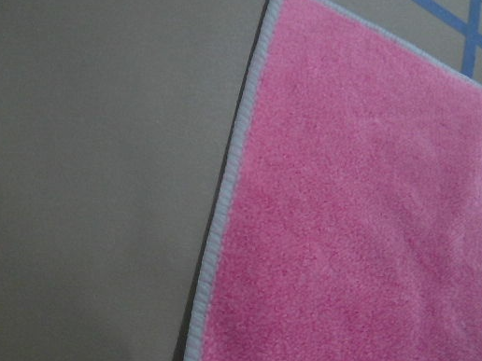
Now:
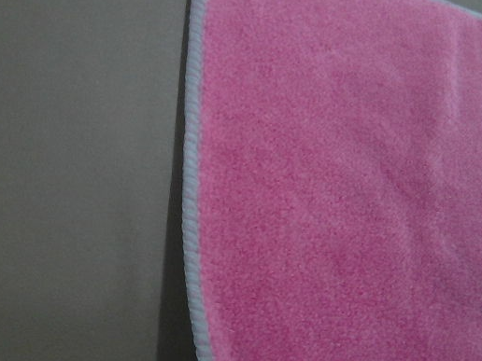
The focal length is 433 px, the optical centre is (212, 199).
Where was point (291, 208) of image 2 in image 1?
[314, 258]
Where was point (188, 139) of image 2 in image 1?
[225, 179]
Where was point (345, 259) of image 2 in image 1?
[356, 317]
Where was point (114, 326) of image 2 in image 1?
[131, 339]
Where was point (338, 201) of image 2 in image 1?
[359, 259]
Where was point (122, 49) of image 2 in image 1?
[185, 86]
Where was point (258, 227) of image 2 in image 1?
[279, 270]
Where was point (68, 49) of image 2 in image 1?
[138, 79]
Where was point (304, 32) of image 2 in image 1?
[351, 97]
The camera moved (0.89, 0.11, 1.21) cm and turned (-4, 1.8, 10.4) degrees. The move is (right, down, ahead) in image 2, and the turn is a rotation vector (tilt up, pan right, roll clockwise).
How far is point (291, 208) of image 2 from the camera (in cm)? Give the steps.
In image 1: (314, 258)
Lens distortion: small
Corrected for the turn = (314, 258) rotated by (4, -1.8, -10.4) degrees = (305, 209)
Disparity in x = 305 - 291 = 14 px
Pixels from centre = 305 - 212 = 93 px
Depth = (focal length · move right - pixels from centre · move ahead) / disparity = (433 · 0.89 - 93 · 1.21) / 14 = (385.37 - 112.53) / 14 = 272.84 / 14 = 19.5 cm
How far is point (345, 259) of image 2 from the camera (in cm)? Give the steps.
In image 1: (356, 317)
Lens distortion: small
Corrected for the turn = (356, 317) rotated by (4, -1.8, -10.4) degrees = (355, 258)
Disparity in x = 355 - 345 = 10 px
Pixels from centre = 355 - 212 = 143 px
Depth = (focal length · move right - pixels from centre · move ahead) / disparity = (433 · 0.89 - 143 · 1.21) / 10 = (385.37 - 173.03) / 10 = 212.34 / 10 = 21.2 cm
